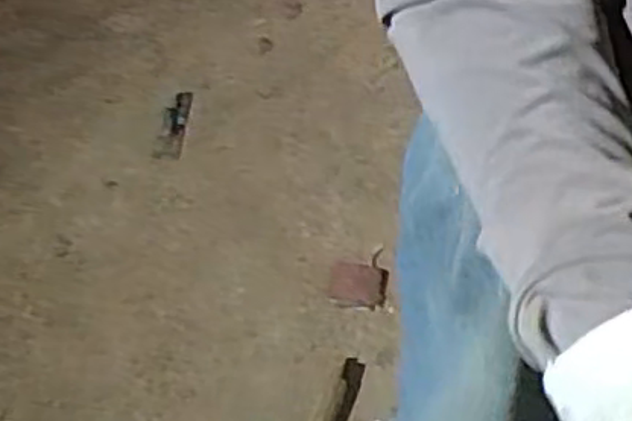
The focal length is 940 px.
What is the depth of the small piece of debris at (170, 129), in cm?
157.7
